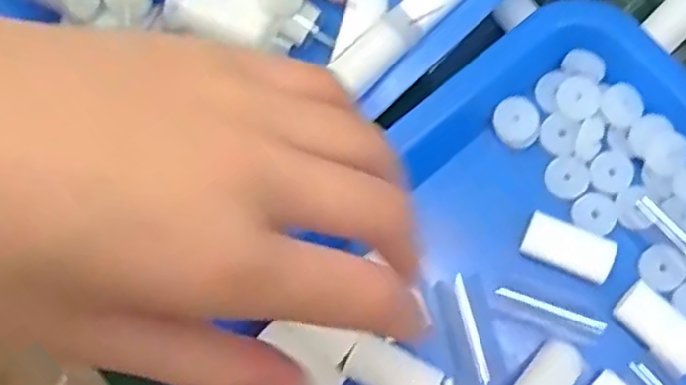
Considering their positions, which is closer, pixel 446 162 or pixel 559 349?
pixel 559 349

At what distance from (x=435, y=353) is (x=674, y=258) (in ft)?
0.394

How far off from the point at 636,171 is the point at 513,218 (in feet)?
0.214

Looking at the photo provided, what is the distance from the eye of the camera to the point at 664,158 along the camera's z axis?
30.6cm

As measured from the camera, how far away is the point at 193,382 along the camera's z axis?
0.189 m

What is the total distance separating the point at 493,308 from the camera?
313mm

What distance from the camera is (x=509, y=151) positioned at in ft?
1.092

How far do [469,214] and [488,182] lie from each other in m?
0.019

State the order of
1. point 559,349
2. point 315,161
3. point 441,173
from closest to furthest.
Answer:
point 315,161, point 559,349, point 441,173

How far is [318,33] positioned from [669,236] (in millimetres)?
194

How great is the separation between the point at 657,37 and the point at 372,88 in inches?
5.75

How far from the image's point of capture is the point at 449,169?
0.334m

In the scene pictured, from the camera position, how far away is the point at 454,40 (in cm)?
31.4

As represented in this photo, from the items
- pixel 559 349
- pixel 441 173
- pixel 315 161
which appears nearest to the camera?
pixel 315 161

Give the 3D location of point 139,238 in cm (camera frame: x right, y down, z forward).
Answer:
(-4.0, 0.9, 15.0)

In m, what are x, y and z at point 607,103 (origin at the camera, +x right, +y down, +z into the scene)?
(0.128, -0.043, 0.317)

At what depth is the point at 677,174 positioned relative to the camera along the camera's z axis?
12.01 inches

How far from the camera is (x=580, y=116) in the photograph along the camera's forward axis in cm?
32.1

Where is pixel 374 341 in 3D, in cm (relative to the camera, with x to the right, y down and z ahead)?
(1.6, 6.5, 30.8)

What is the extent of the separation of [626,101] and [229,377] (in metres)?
0.224

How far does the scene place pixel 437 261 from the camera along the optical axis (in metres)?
0.320

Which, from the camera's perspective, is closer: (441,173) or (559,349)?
(559,349)
